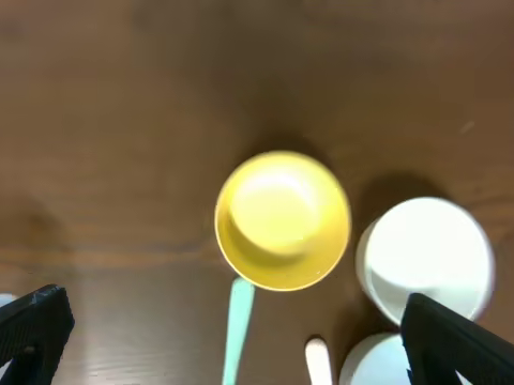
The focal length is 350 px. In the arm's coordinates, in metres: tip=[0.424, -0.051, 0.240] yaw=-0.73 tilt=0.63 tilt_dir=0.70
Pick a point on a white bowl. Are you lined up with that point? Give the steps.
White bowl: at (424, 260)
Where the gripper would land if it went straight down: (207, 275)
Gap right in the picture ≈ 0.222 m
Gap up in the picture ≈ 0.014 m
Picture right, in the arm's axes = (cos(yaw), sin(yaw)) = (cos(-0.73), sin(-0.73)) = (0.745, -0.667)
Picture up, in the arm's axes = (-sin(yaw), cos(yaw)) = (0.667, 0.745)
Move = gap right * picture right + gap up * picture up = 0.222 * (0.745, -0.667) + 0.014 * (0.667, 0.745) = (0.175, -0.138) m
New position = tip + move = (0.424, -0.051) + (0.175, -0.138) = (0.599, -0.189) m
Length of the move = sqrt(0.175^2 + (-0.138)^2) = 0.223 m
Lined up (within 0.02 m)? 0.223 >= 0.02, so no
